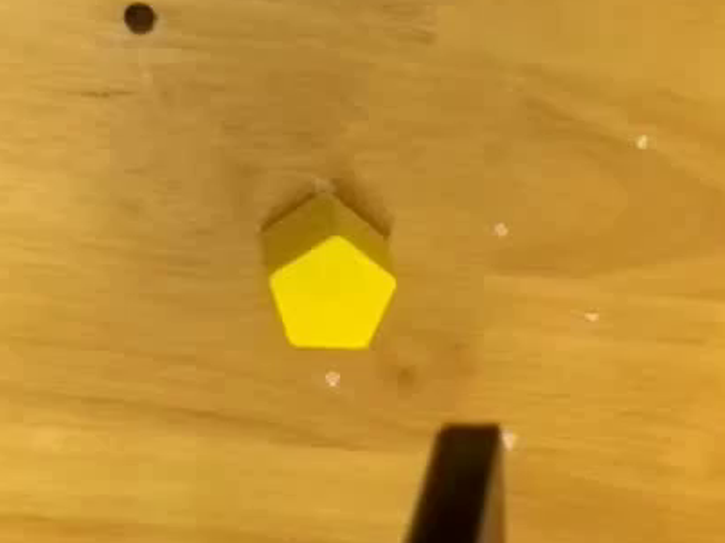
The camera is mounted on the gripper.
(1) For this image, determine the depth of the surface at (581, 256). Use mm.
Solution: 479
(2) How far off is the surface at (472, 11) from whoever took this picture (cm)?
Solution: 44.4
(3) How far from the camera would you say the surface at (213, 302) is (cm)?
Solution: 47.5
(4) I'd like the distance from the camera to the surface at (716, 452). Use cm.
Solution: 51.8
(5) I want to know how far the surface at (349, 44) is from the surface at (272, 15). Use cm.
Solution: 2.5
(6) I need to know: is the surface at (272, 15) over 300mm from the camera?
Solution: yep
